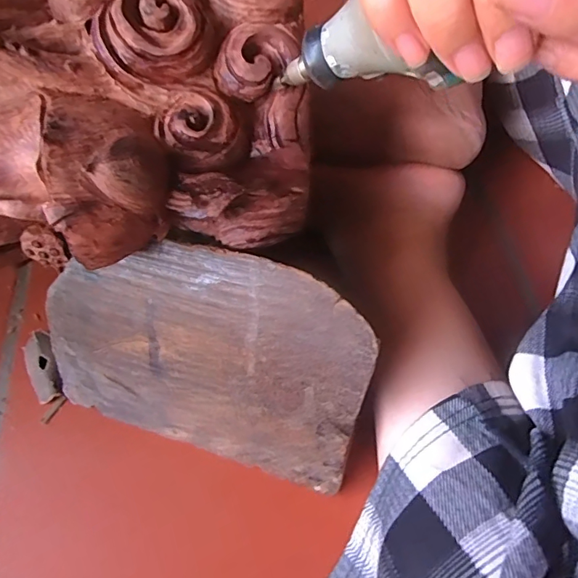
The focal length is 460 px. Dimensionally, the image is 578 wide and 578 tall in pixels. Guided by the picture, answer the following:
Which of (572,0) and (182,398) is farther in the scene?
(182,398)

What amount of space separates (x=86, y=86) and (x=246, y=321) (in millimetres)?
130

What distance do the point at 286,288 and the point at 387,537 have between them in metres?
0.12

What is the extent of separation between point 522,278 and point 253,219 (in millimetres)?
257

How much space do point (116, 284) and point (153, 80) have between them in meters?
0.11

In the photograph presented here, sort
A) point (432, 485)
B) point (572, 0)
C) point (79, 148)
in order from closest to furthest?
point (572, 0)
point (79, 148)
point (432, 485)

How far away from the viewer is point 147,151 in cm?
19.1

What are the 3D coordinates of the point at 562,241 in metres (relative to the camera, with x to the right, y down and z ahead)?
(0.219, -0.038, 0.365)

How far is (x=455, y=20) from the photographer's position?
0.411ft

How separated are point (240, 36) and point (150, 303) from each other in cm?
14.2

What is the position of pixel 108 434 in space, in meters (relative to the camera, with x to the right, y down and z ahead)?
(-0.127, 0.102, 0.320)

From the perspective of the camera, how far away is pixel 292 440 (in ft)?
0.86

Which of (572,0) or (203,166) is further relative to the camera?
(203,166)

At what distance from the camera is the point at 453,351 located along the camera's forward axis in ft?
0.90

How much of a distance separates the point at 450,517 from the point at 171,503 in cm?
18.4

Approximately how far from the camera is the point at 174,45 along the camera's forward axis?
199mm

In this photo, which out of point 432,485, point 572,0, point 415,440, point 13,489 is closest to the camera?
point 572,0

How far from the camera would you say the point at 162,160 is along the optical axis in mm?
196

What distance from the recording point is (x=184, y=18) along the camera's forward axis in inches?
7.87

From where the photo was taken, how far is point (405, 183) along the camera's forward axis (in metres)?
0.33

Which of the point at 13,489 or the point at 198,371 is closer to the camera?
the point at 198,371

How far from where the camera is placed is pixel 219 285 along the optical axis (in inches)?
9.38

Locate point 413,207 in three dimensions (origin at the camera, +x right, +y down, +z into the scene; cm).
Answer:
(9.0, -5.8, 32.8)
